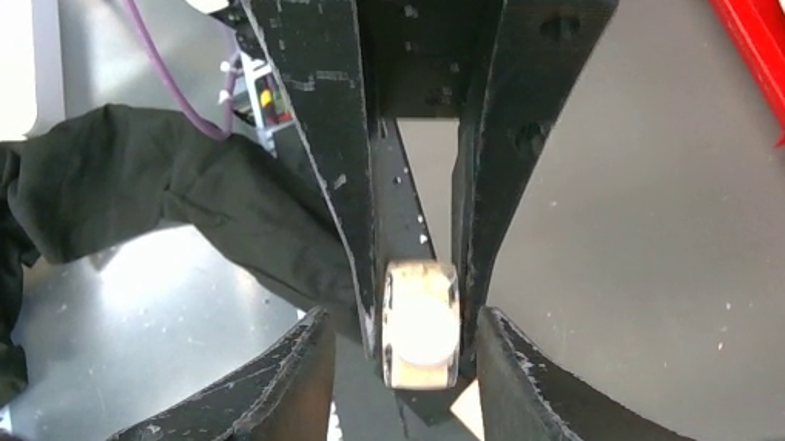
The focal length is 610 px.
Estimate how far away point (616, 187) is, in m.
0.46
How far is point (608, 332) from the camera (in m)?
0.44
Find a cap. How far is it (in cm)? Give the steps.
Pixel: (421, 321)
Edge pixels: (420, 261), (420, 389)
Apparent size = 389 - 261 = 128 px
Real size ≈ 3.5 cm
Depth = focal length × real size / apparent size = 610 × 3.5 / 128 = 16.7 cm
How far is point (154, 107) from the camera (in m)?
0.61
